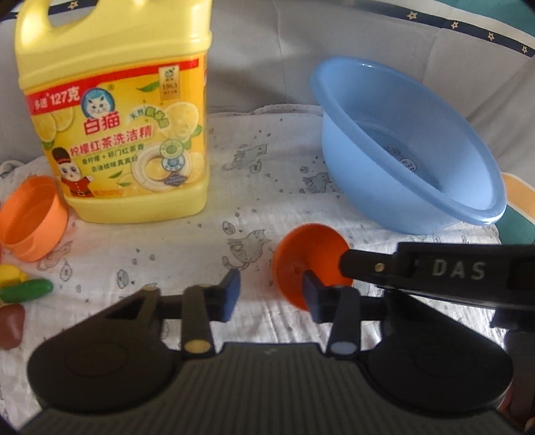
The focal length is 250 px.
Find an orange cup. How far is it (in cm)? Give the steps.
Pixel: (313, 247)
Edge pixels: (275, 283), (346, 243)
Size in pixels = sqrt((346 - 275)^2 + (283 - 243)^2) = 81 px
Physical size ≈ 5.6 cm
Distance from the camera = focal length * physical size / size in pixels = 250 * 5.6 / 81 = 17.3 cm
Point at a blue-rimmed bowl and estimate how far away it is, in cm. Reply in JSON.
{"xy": [394, 147], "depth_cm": 34.2}
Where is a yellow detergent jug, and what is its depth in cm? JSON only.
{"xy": [112, 83], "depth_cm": 11.2}
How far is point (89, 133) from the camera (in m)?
0.131
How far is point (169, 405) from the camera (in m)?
0.038
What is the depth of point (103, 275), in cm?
17.4
